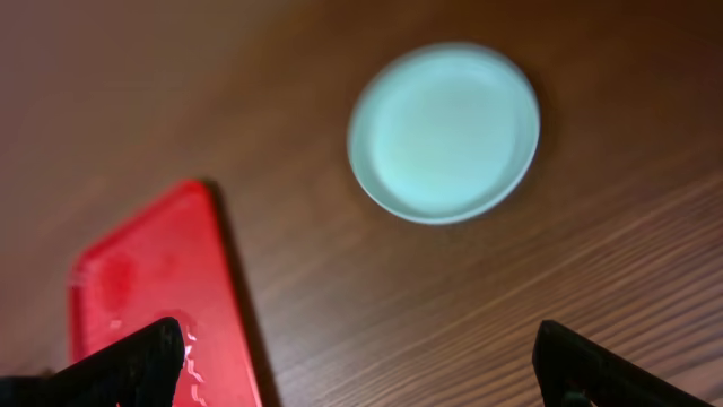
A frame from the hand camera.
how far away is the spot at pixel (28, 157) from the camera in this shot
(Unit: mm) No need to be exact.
Roughly 562mm.

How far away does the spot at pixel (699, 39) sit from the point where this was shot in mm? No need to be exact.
I'd say 316mm.

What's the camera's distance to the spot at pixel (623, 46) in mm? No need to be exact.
Somewhere near 340mm.

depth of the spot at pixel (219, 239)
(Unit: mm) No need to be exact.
477mm.

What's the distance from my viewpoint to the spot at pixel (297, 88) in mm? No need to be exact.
I'd estimate 493mm.

